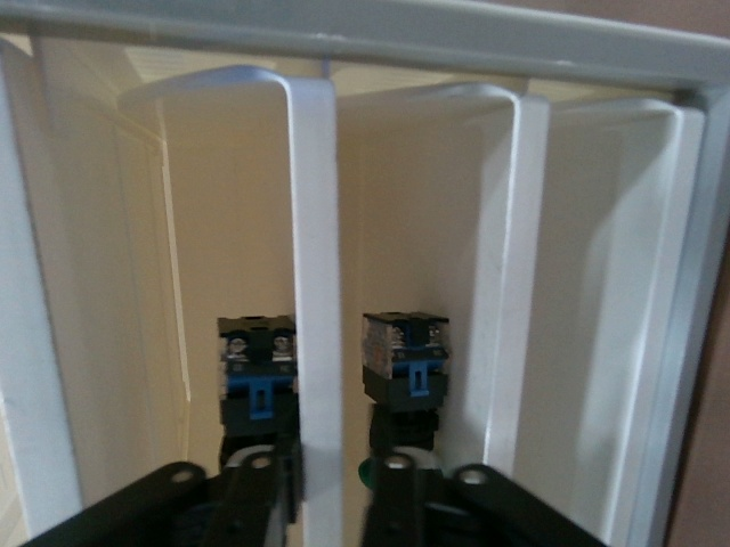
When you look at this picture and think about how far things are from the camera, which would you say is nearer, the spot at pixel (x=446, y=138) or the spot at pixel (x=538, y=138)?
spot at pixel (x=538, y=138)
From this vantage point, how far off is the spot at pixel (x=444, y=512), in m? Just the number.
0.107
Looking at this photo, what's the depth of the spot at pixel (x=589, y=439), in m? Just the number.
0.200
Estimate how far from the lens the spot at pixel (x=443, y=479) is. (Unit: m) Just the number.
0.119
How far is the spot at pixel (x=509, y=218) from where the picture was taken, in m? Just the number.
0.143
